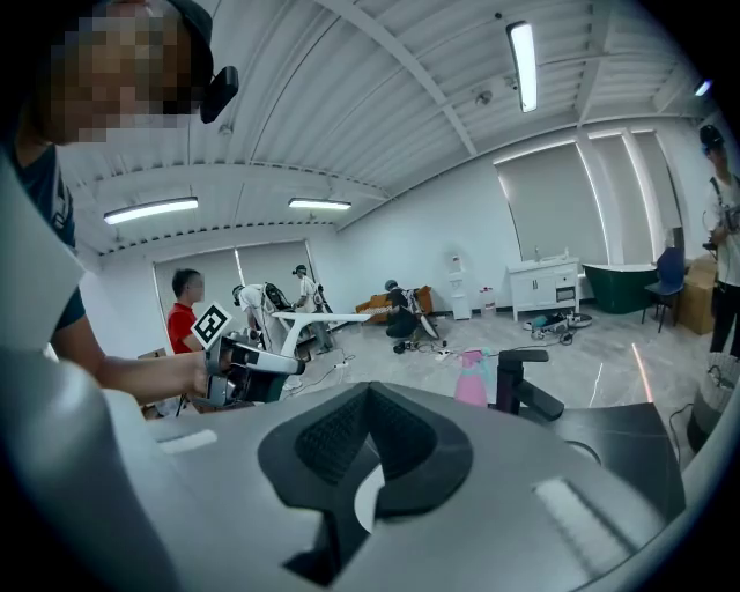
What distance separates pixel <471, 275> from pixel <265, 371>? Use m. 3.37 metres
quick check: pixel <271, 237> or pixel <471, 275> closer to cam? pixel <471, 275>
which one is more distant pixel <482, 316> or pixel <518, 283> Pixel <482, 316> is the more distant one.
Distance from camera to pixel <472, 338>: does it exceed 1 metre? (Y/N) Y
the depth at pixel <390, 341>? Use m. Depth: 2.90 metres.
